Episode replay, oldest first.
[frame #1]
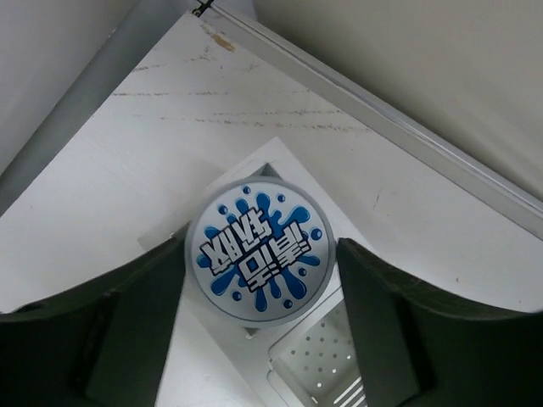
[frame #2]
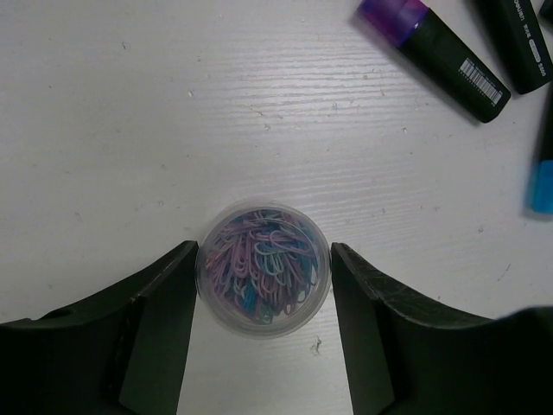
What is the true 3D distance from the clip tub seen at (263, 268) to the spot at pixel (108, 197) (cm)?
The distance is about 10.1 centimetres.

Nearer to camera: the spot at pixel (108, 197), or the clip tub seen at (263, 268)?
The clip tub seen at (263, 268).

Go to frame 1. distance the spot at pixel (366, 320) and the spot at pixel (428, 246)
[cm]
Roughly 26.8 centimetres.

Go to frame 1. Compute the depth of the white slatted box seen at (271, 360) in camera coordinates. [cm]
18.5 centimetres.

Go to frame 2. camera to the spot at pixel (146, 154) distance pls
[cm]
18.5 centimetres.

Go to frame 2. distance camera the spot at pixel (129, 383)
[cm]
Its depth is about 6.4 centimetres.

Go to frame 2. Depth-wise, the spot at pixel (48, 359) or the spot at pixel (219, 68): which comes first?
The spot at pixel (48, 359) is the nearer one.

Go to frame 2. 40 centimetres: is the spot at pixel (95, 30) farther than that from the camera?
No

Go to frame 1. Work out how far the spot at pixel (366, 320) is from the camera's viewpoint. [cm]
The camera is 10.5 centimetres from the spot at pixel (366, 320).

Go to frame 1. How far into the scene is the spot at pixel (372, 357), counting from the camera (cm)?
About 9.9 centimetres.

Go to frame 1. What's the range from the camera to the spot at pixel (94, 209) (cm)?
Around 32.6 centimetres.

